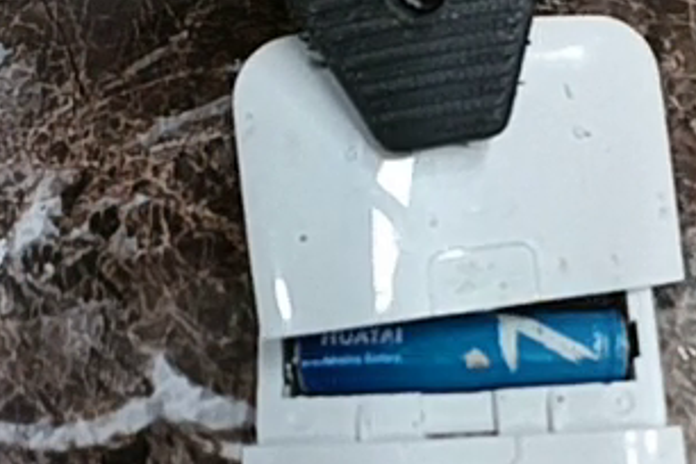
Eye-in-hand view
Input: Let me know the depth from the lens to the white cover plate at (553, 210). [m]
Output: 0.096 metres
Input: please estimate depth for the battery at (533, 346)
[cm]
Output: 9.6 centimetres
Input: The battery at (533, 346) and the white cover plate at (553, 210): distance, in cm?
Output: 1.7 centimetres
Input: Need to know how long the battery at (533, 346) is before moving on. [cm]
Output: 4.2 centimetres
